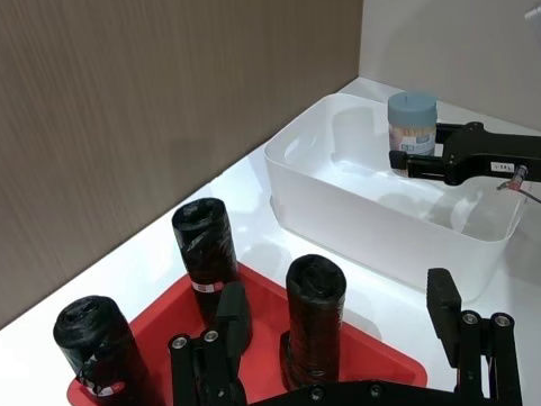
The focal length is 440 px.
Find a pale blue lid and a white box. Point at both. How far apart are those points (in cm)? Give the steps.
Pale blue lid: at (411, 108), depth ≈ 44.1 cm
White box: at (337, 192), depth ≈ 49.4 cm
Offset in the image plane ≈ 11.4 cm
Depth offset = 49.4 - 44.1 = 5.3 cm
Total distance = sqrt(offset in the image plane^2 + depth offset^2) = sqrt(11.4^2 + 5.3^2) = 12.6 cm
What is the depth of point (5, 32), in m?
0.38
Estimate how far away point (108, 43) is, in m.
0.46
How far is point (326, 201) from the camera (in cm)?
51.6
